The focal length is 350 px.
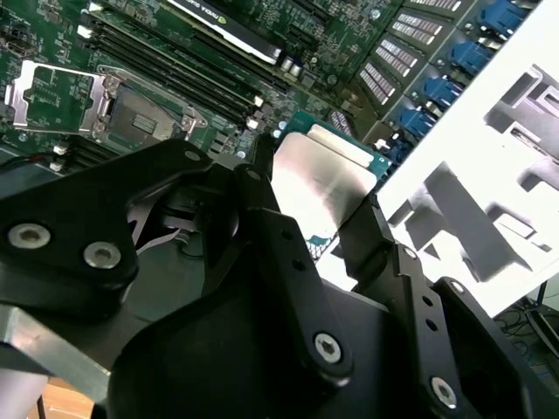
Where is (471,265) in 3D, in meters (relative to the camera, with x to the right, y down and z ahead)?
(0.232, 0.071, 0.414)

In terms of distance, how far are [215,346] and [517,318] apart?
2074mm

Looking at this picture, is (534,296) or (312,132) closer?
(312,132)

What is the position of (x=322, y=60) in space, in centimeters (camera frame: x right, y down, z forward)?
(3.7, -12.2, 28.9)

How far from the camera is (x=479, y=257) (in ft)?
0.904

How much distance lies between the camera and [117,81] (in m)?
0.296

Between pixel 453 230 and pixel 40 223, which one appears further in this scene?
pixel 453 230

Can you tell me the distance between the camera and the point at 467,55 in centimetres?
17.6

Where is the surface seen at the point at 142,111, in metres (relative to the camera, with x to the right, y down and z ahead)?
(-0.123, -0.087, 0.312)

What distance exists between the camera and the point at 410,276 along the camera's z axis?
4.20 inches

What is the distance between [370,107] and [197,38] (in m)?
0.149

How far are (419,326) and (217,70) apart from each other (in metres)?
0.267

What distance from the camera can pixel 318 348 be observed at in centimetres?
6.5

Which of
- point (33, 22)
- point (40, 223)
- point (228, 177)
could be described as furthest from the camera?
point (33, 22)

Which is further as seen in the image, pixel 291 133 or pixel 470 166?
pixel 470 166

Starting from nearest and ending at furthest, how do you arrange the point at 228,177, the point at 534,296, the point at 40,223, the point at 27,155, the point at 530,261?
the point at 40,223 < the point at 228,177 < the point at 27,155 < the point at 530,261 < the point at 534,296

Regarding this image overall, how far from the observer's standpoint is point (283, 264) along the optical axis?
0.080 m

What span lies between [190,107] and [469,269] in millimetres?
368

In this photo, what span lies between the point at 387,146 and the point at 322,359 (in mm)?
173

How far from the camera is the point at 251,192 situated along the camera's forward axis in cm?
10.7

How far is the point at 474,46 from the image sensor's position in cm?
17.4

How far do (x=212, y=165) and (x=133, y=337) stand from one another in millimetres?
66

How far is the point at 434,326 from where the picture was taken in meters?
0.089
